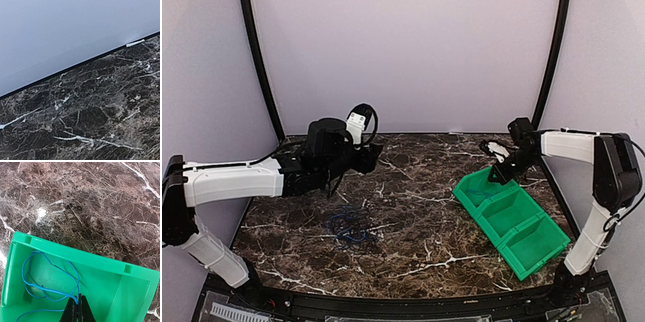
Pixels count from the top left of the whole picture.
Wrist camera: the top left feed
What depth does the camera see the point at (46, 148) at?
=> About 0.389 m from the camera.
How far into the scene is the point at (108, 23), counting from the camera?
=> It's roughly 0.551 m from the lens.
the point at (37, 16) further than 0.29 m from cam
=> Yes.
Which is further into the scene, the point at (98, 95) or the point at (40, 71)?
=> The point at (40, 71) is further.
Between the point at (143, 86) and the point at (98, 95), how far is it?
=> About 0.106 m.
